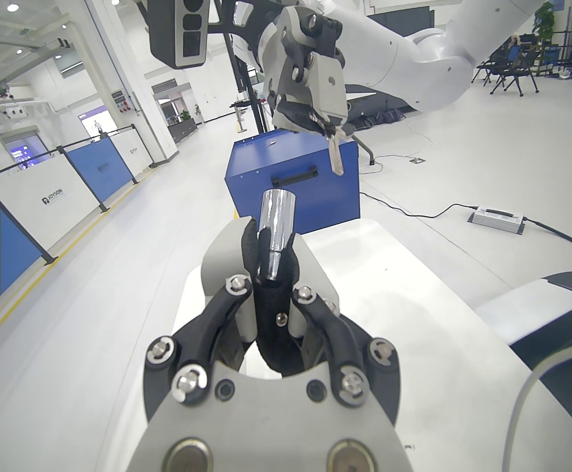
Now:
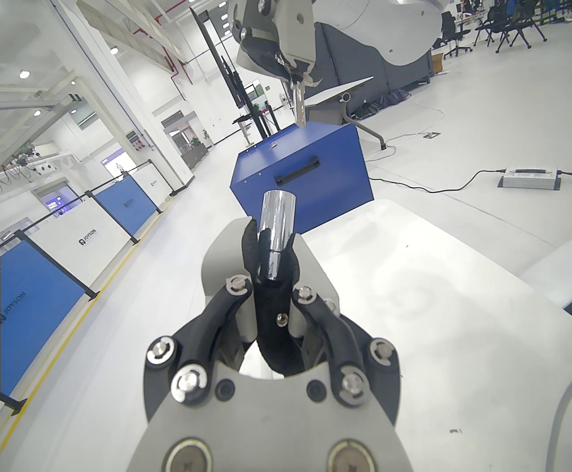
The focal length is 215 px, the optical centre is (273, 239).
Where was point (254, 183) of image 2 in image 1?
[249, 178]
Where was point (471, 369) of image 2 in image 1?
[428, 389]
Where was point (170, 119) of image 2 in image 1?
[162, 86]
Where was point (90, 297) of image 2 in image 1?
[46, 262]
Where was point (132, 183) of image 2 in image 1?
[109, 147]
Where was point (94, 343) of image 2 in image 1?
[46, 312]
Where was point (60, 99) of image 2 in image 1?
[46, 42]
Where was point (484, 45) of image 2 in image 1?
[480, 84]
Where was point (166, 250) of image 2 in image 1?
[138, 224]
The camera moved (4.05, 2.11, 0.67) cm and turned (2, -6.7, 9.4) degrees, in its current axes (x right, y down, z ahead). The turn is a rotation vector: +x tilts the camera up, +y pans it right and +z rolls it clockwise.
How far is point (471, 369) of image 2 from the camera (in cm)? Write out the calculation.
Same point in image 1: (428, 389)
Lens distortion: too large to triangulate
Estimated depth ≈ 24.7 cm
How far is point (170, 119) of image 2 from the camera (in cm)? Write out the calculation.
Same point in image 1: (162, 86)
Lens distortion: too large to triangulate
Estimated depth ≈ 654.3 cm
